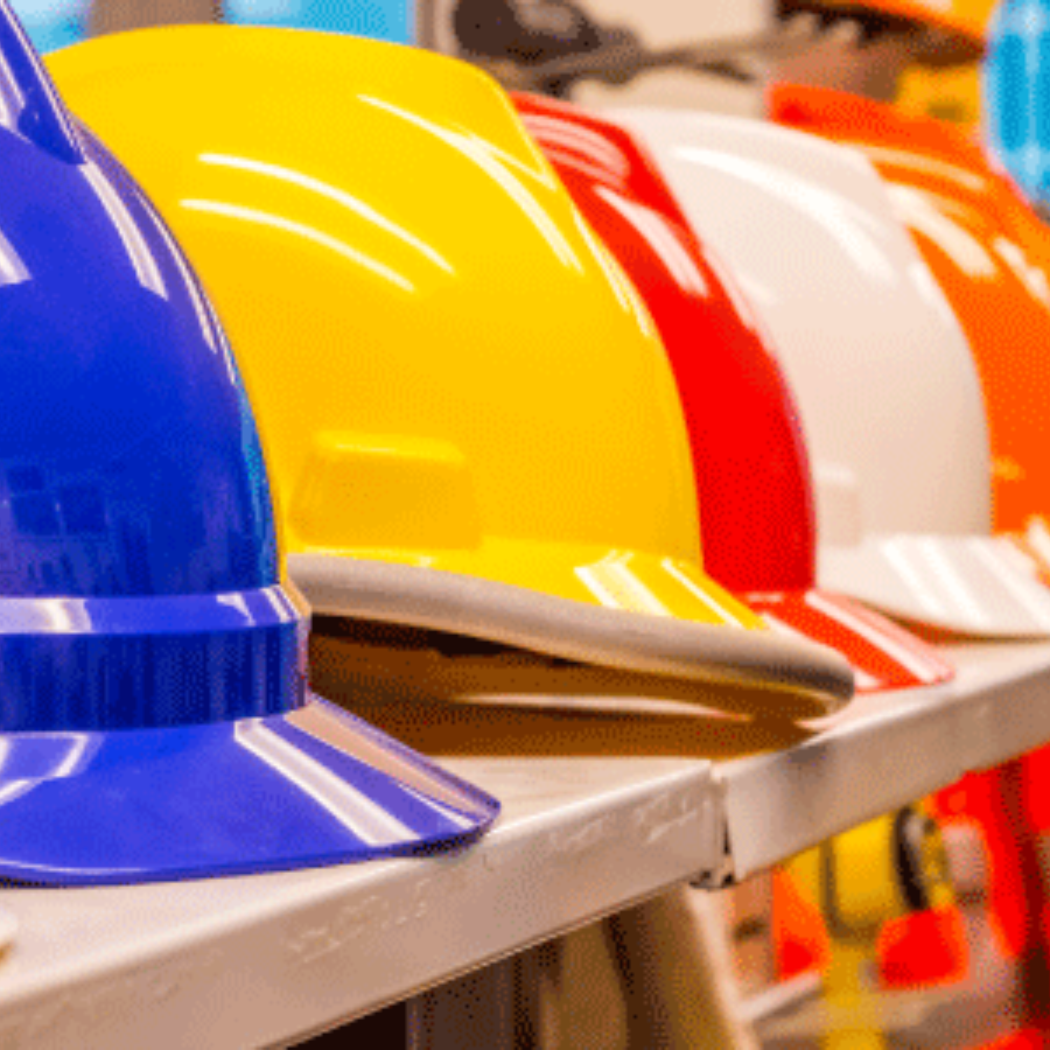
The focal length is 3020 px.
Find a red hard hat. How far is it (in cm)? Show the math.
Location: (719, 397)
Opposite edges: (537, 96), (873, 684)
Size in pixels = √((873 - 537)² + (684 - 96)²) = 677 px
Physical size ≈ 18.6 cm
Distance = focal length · physical size / size in pixels = 3020 · 18.6 / 677 = 83.0 cm
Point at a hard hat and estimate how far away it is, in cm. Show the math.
Location: (435, 358)
Opposite edges: (169, 29), (757, 708)
Size in pixels = √((757 - 169)² + (708 - 29)²) = 898 px
Physical size ≈ 22.1 cm
Distance = focal length · physical size / size in pixels = 3020 · 22.1 / 898 = 74.3 cm
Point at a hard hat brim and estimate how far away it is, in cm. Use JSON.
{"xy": [134, 799], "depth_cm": 56.5}
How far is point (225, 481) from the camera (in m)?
0.608
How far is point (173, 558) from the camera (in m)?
0.592
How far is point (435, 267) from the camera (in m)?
0.742
